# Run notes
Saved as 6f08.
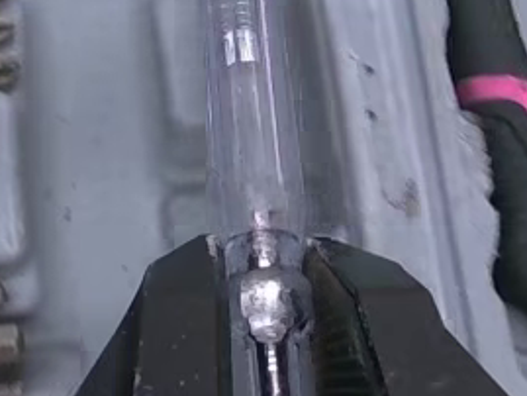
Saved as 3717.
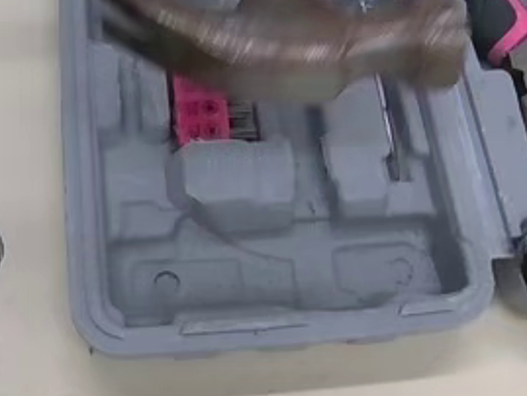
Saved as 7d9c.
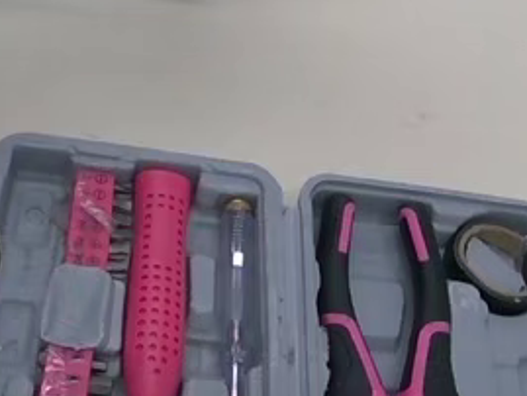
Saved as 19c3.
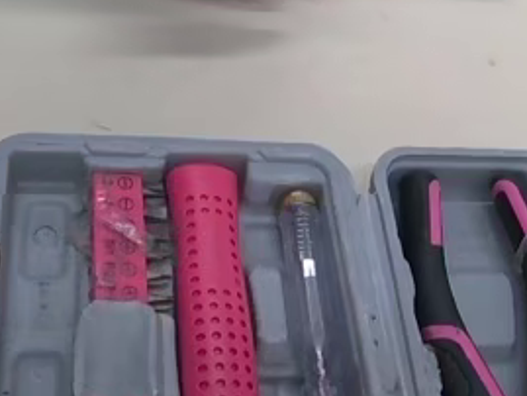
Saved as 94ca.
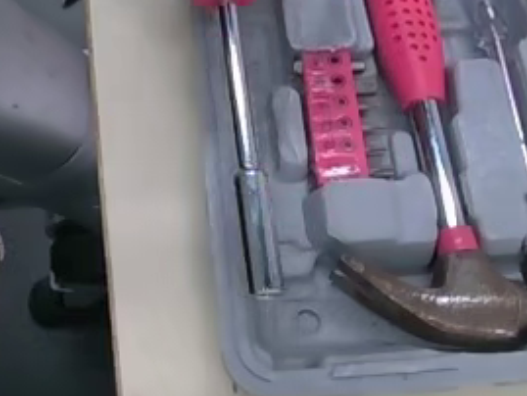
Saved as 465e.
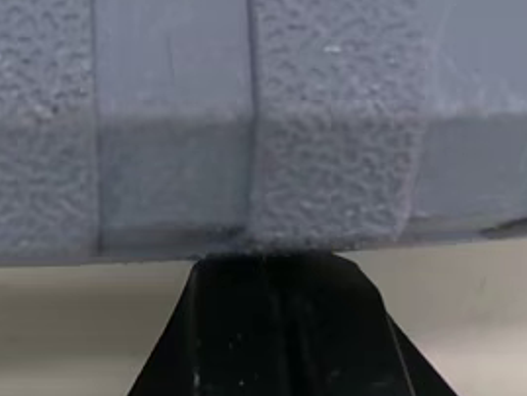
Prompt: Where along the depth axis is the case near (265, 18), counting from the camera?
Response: Around 0.057 meters.

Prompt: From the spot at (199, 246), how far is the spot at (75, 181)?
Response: Approximately 0.012 meters.

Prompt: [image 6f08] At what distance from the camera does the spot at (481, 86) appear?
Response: Somewhere near 0.133 meters.

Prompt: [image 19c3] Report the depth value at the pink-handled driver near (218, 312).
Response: It's 0.223 meters away.

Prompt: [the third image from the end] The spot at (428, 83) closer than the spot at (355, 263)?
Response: no

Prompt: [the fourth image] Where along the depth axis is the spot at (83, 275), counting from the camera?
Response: The camera is 0.234 meters from the spot at (83, 275).

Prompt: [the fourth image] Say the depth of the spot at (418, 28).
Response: I'd say 0.332 meters.

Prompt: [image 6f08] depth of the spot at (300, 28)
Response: Approximately 0.132 meters.

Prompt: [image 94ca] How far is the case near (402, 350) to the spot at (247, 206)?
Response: 0.061 meters

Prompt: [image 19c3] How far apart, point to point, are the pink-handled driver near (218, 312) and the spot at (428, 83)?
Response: Somewhere around 0.146 meters.

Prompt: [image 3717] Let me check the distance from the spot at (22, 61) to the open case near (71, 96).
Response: I'd say 0.034 meters.

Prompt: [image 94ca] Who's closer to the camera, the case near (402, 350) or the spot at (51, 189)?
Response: Looks like the case near (402, 350).

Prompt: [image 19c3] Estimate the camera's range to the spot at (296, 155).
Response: Around 0.256 meters.

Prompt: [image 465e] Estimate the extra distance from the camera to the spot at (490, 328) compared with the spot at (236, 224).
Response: The gap is 0.050 meters.

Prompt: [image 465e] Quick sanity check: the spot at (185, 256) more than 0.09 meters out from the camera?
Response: no

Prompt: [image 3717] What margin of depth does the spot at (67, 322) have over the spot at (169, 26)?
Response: The spot at (67, 322) is 0.066 meters farther back.

